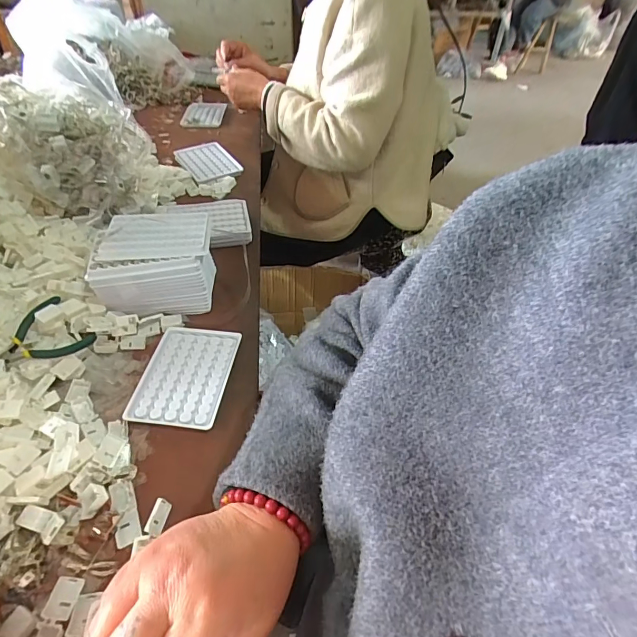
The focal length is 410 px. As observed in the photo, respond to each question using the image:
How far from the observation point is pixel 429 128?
1034 mm

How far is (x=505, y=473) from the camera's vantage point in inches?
8.23

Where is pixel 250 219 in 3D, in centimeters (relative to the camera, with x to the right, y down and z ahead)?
(-11.3, -16.6, 68.3)

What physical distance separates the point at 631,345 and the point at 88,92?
112.3 centimetres

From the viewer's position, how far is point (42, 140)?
57.2 cm

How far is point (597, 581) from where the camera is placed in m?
0.157

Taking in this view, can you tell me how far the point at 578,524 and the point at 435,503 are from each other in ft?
0.220

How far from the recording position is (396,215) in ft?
3.512

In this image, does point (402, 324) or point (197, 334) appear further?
point (197, 334)

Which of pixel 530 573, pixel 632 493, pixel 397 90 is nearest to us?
pixel 632 493

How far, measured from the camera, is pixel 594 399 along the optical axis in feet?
0.608

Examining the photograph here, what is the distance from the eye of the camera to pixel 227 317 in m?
0.521

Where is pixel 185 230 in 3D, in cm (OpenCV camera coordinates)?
(-16.9, -11.1, 51.4)

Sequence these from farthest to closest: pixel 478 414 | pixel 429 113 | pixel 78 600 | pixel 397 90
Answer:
pixel 429 113
pixel 397 90
pixel 78 600
pixel 478 414

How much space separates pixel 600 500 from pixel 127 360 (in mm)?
460

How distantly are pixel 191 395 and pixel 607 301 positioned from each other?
1.257 ft

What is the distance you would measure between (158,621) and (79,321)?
37.5cm

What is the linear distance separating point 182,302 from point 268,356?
414mm

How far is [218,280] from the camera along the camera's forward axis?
59.1 centimetres

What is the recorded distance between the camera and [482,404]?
0.222 metres

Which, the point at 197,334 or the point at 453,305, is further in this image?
the point at 197,334

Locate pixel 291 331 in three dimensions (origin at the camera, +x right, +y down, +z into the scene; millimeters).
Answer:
(-72, 36, 1080)

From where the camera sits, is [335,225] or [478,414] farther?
[335,225]
